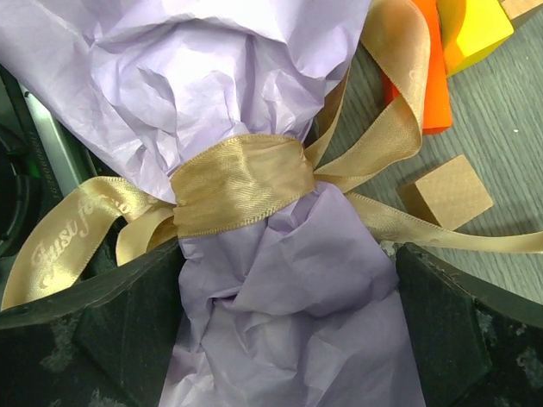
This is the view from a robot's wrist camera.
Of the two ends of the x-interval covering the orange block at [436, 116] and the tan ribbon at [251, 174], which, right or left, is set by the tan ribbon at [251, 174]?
Left.
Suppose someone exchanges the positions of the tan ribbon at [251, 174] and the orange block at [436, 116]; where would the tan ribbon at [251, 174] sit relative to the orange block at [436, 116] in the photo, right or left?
Right.
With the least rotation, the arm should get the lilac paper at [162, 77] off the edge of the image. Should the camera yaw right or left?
Right.
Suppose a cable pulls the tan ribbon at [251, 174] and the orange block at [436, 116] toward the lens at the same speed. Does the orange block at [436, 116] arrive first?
No.
